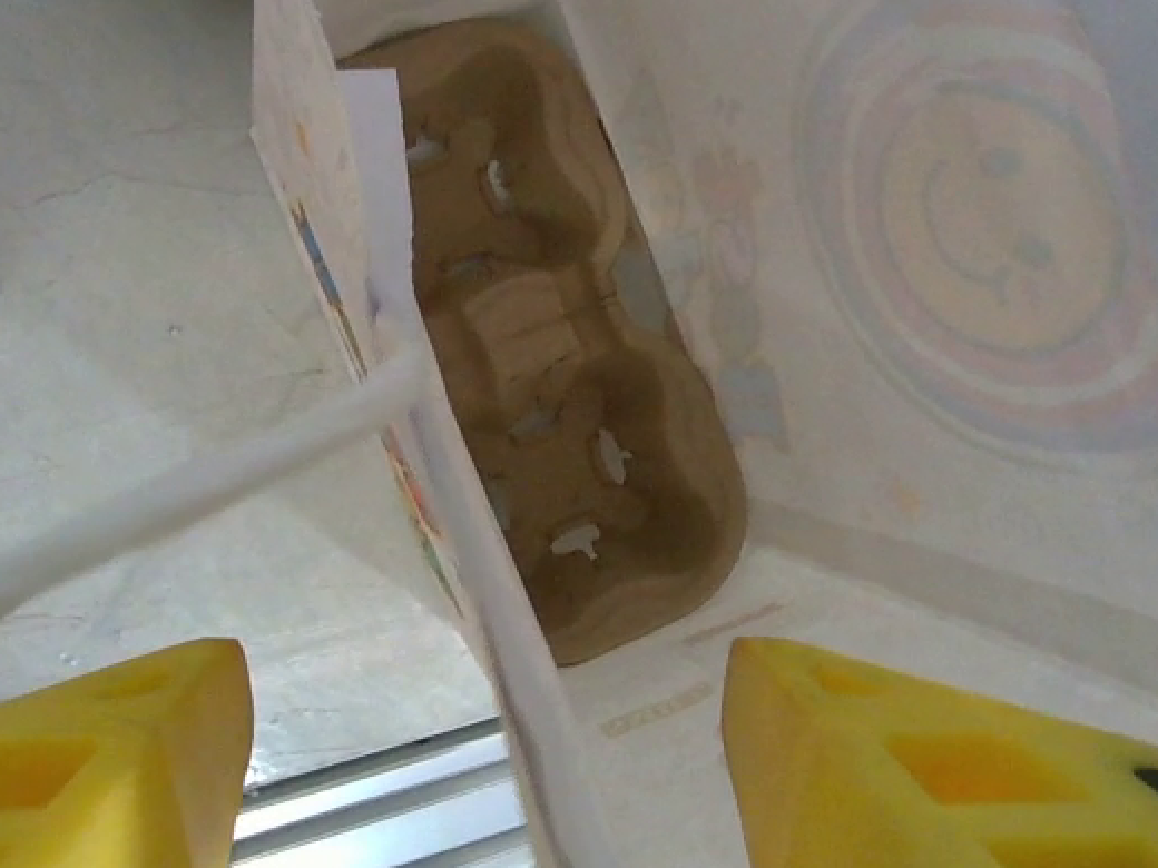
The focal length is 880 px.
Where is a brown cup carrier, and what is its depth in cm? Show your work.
Position in the image: (584, 408)
Edge pixels: (431, 29), (670, 619)
Span in pixels = √((670 − 431)² + (619 − 29)²) = 637 px
True span ≈ 21.9 cm
Distance = focal length × true span / span in pixels = 880 × 21.9 / 637 = 30.3 cm
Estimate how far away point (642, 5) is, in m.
0.268
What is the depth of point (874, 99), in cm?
21.3
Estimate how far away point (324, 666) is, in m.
0.334
